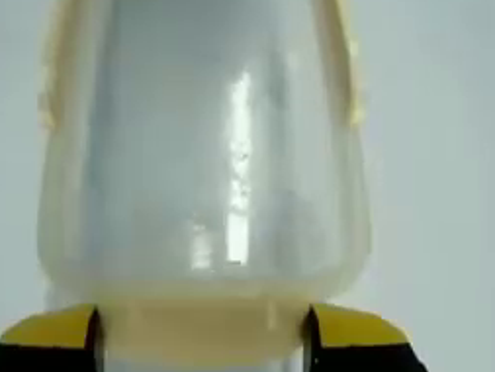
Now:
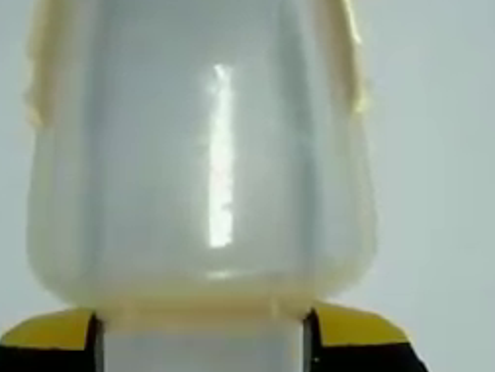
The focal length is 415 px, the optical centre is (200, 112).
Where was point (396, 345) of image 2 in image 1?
on the gripper
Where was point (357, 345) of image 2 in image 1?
on the gripper
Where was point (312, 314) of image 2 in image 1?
on the gripper
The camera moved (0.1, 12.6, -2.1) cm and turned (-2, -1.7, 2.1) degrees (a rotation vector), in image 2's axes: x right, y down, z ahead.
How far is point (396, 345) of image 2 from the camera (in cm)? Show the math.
In image 1: it moves with the camera, so can't triangulate
Estimated depth ≈ 7.7 cm
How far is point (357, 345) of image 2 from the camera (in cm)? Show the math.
In image 1: it moves with the camera, so can't triangulate
Estimated depth ≈ 8.0 cm
